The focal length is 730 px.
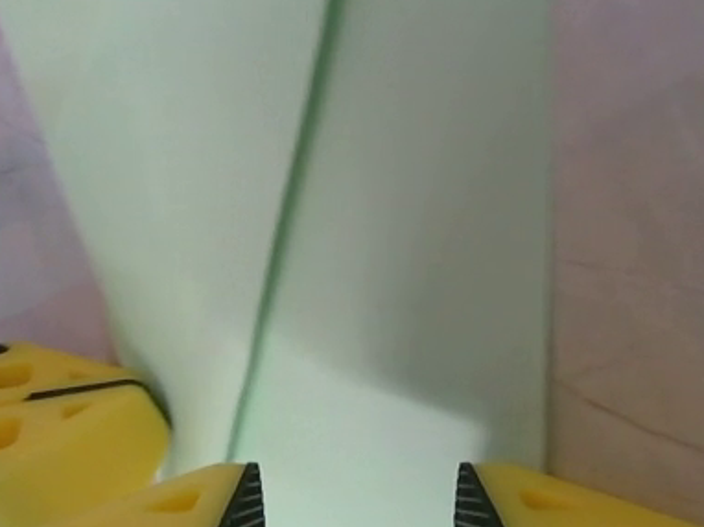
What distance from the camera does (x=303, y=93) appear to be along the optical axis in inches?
3.61

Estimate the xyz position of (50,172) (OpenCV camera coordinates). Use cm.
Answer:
(-6.0, -1.8, 14.3)

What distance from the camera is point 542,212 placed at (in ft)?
0.253

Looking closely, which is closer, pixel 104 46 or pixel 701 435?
pixel 701 435

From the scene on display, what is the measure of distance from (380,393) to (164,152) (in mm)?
51

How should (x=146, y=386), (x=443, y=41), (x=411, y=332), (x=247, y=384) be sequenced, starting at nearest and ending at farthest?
(x=443, y=41)
(x=411, y=332)
(x=247, y=384)
(x=146, y=386)

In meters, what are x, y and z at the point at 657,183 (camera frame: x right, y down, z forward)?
(0.029, -0.008, 0.068)

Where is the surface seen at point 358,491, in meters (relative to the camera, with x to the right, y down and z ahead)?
(0.001, 0.037, 0.120)

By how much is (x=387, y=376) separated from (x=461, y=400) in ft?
0.039

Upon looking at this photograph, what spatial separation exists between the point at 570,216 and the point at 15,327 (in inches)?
6.34

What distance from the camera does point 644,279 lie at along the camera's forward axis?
73 millimetres

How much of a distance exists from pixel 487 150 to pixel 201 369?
7.9cm

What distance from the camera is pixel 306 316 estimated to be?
110mm

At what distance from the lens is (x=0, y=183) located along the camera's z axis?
0.161 metres

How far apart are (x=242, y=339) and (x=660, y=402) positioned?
69 mm

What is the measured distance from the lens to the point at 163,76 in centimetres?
10.8

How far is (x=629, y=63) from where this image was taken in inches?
2.56

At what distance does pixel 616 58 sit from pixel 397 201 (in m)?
0.032

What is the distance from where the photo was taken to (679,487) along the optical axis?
0.264ft

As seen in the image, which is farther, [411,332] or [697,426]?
[411,332]

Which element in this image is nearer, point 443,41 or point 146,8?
point 443,41

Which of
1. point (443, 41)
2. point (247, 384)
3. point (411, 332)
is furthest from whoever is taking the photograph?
point (247, 384)

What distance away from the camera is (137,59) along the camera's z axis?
11.1 centimetres
